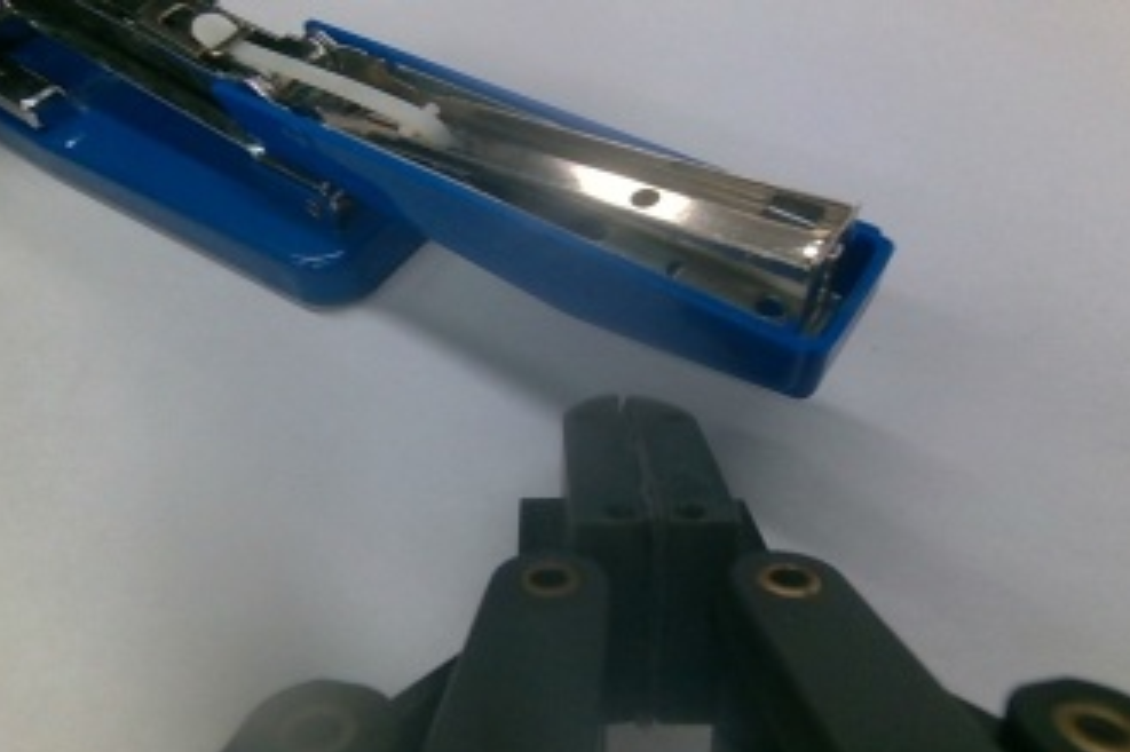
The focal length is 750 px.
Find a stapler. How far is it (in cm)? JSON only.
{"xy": [317, 152], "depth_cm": 12.7}
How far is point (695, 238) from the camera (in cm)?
9.5
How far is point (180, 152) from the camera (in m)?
0.151
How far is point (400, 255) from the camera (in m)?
0.144
